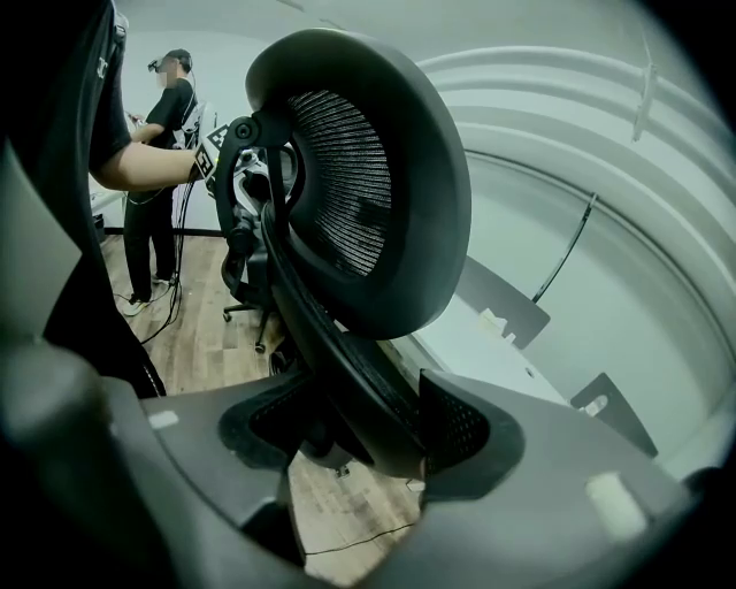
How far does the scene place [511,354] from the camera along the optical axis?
0.69 m

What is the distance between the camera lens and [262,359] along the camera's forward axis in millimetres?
970

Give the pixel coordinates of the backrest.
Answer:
(369, 194)

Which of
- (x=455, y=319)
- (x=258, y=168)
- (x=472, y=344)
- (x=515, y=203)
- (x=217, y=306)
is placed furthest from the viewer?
(x=217, y=306)

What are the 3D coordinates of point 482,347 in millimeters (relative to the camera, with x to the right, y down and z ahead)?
(489, 253, 653)

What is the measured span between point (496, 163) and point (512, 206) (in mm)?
369

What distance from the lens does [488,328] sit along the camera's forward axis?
0.82 meters

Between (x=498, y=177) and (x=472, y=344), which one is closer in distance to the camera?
(x=472, y=344)

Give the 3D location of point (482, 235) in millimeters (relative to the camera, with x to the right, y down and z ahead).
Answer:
(842, -403, 1131)

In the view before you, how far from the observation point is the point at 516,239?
946mm

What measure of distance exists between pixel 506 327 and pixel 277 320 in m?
1.53

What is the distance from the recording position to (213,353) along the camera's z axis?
0.84m

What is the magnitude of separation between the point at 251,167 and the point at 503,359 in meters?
1.06

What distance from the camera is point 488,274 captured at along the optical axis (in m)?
0.89

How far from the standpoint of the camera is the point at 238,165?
24.0 cm

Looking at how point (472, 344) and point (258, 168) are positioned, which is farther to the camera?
point (472, 344)

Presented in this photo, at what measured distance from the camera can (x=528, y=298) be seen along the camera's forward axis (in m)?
0.72

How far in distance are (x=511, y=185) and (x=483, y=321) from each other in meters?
0.98
